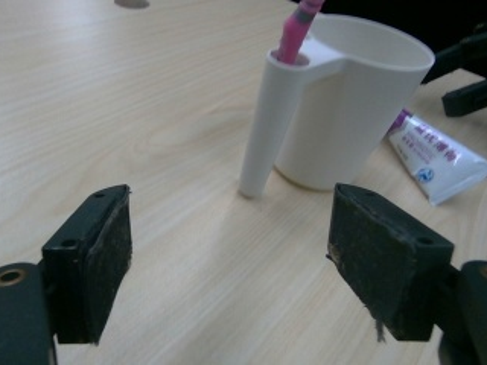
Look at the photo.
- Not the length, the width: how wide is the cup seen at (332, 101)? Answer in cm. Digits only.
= 14.0
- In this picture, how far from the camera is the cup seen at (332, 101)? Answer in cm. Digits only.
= 18.6
